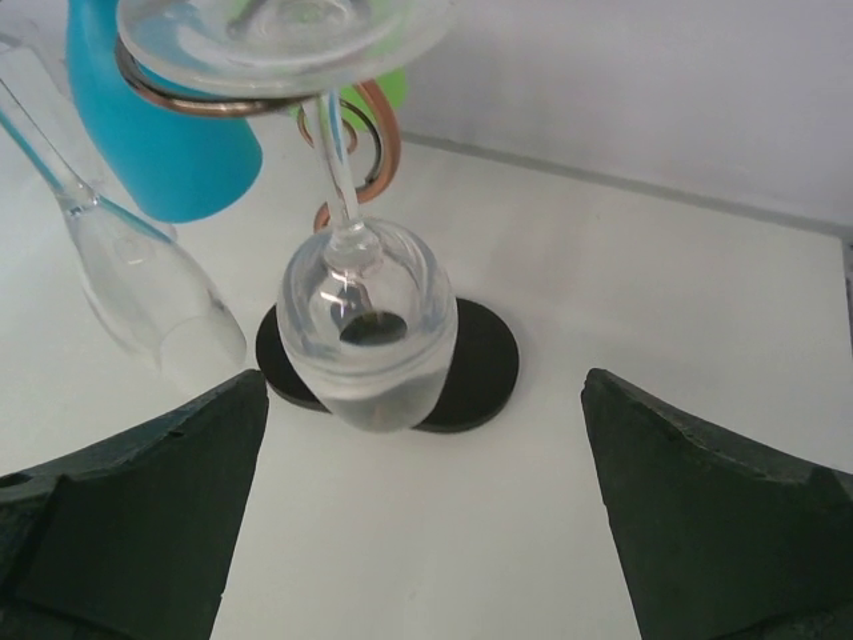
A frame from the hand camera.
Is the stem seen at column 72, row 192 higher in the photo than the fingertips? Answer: Yes.
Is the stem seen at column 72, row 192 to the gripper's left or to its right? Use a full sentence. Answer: The stem seen at column 72, row 192 lies to the gripper's left.
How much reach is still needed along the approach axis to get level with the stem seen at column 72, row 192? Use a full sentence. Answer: Along the tool axis, the stem seen at column 72, row 192 sits beyond the tool tip by 77 mm.
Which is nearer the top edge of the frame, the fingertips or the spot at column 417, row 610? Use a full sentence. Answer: The fingertips are closer to the top edge than the spot at column 417, row 610.
